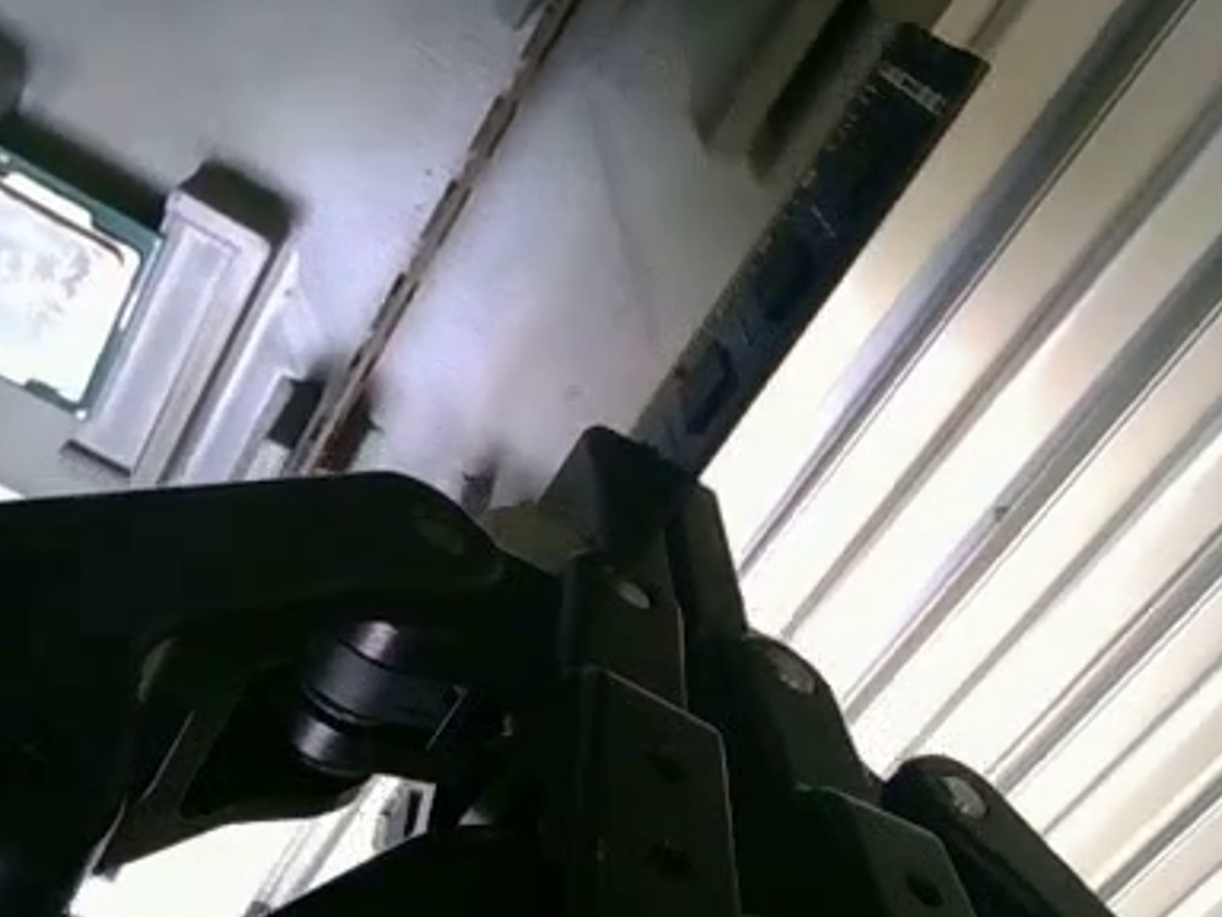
Measure the ram for me, longest side. Answer in a sentence. It's 55 mm long.
please estimate depth for the ram
Answer in a sentence. Its depth is about 140 mm.
